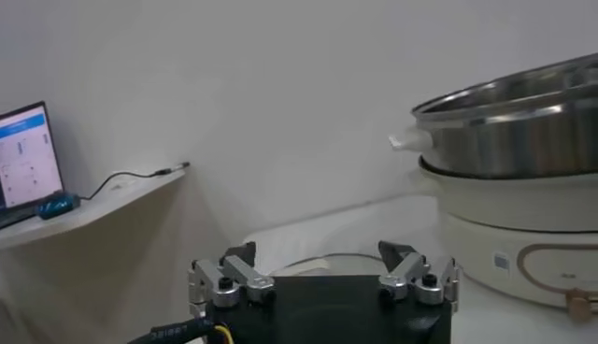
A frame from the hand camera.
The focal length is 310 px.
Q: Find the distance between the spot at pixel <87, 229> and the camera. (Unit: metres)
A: Looks like 0.877 m.
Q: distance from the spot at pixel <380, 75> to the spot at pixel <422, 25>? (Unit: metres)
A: Estimated: 0.128 m.
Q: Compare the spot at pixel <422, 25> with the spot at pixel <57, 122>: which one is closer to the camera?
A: Closer: the spot at pixel <422, 25>
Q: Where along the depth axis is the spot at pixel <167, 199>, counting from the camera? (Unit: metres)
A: Roughly 0.819 m.
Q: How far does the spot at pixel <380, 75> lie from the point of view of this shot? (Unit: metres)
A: 0.674 m from the camera.
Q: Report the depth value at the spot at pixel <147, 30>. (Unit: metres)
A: Maybe 0.714 m.
